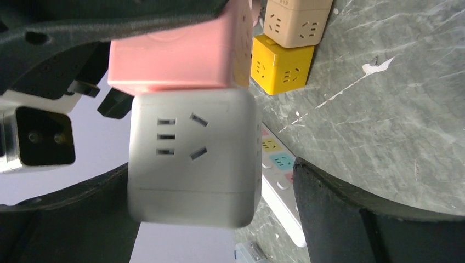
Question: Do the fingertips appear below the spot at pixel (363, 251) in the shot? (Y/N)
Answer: N.

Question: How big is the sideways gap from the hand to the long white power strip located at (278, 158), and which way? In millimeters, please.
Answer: right by 76

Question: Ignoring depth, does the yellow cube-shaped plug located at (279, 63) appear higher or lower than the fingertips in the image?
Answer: Higher.

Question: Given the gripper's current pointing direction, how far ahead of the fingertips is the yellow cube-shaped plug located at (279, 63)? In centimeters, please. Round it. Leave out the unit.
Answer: 17

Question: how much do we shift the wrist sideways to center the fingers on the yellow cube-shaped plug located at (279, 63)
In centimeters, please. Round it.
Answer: right by 6

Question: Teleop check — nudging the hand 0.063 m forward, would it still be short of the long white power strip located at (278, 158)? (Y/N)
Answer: Y.

